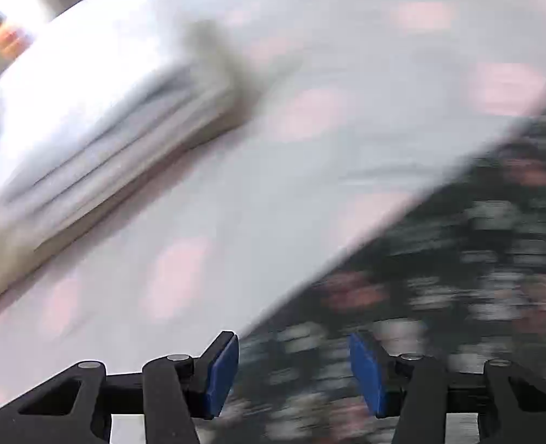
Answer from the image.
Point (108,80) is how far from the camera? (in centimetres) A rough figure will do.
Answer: 30 cm
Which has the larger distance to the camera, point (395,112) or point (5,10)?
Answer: point (5,10)
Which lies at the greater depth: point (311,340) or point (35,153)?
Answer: point (35,153)
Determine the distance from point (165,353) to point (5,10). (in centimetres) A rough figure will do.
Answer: 359 cm
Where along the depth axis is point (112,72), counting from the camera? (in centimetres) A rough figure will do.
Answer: 31 cm
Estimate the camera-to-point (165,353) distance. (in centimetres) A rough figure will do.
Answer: 29 cm
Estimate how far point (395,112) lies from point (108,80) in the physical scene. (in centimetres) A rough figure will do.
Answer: 24 cm
